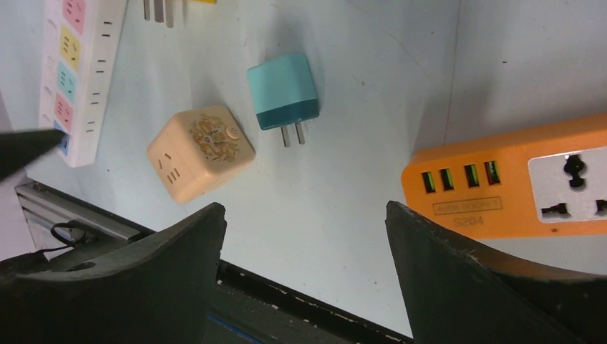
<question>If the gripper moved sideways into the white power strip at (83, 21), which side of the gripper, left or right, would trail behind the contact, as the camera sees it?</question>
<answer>Right.</answer>
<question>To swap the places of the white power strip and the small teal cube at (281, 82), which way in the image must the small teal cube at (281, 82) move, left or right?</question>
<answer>Left.</answer>
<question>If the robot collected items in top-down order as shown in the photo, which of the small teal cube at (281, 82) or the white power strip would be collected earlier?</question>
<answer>The white power strip.</answer>
